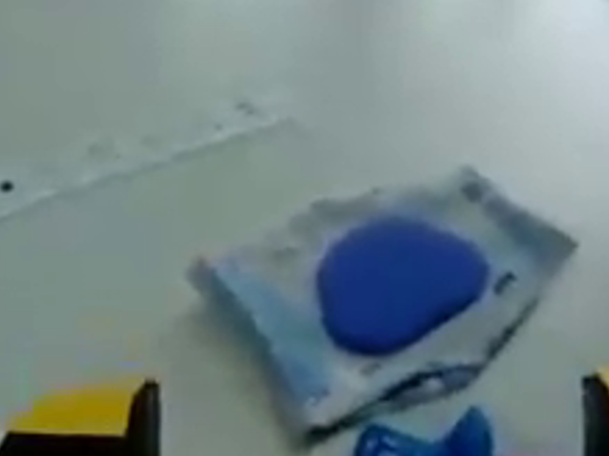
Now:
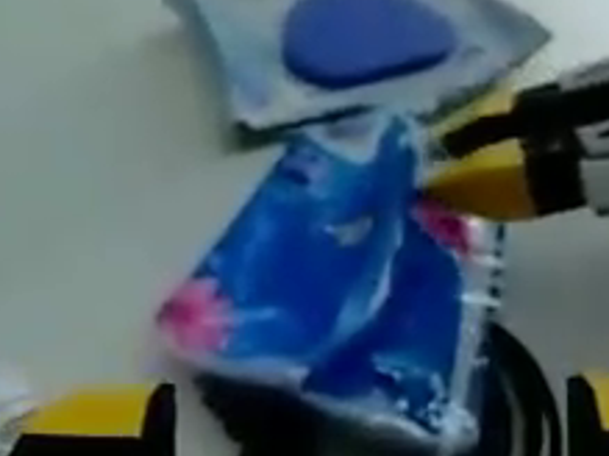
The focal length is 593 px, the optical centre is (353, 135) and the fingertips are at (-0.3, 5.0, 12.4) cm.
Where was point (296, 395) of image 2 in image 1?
out of view
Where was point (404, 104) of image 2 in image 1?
[454, 358]
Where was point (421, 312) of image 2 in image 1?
out of view
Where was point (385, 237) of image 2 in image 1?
out of view
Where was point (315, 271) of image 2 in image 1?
out of view
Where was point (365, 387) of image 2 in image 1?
out of view
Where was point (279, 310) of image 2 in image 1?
out of view
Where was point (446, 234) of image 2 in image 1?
out of view
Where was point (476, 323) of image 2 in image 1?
out of view
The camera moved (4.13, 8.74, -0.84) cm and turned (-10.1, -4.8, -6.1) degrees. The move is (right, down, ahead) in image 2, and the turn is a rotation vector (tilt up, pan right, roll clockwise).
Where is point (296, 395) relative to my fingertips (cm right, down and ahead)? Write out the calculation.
Match in image 1: out of view, so can't triangulate
Estimated depth ≈ 15.9 cm
Right of the camera ≈ -1.7 cm
Down from the camera ≈ 7.5 cm
From the fingertips = (right, down, depth) - fingertips = (-1.7, 7.5, 15.9) - (-0.3, 5.0, 12.4) = (-1.4, 2.5, 3.5) cm
If I closed now, would that point be between the fingertips? no
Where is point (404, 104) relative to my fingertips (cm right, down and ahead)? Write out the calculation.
Match in image 1: (454, 358)
Lens distortion: too large to triangulate
Estimated depth ≈ 31.4 cm
Right of the camera = (x - centre x) * depth / focal length = (404 - 353) * 31.4 / 593 = 2.7 cm
Down from the camera = (y - centre y) * depth / focal length = (104 - 135) * 31.4 / 593 = -1.6 cm
From the fingertips = (right, down, depth) - fingertips = (2.7, -1.6, 31.4) - (-0.3, 5.0, 12.4) = (3.0, -6.6, 19.0) cm
If I closed now, would that point be between the fingertips? no
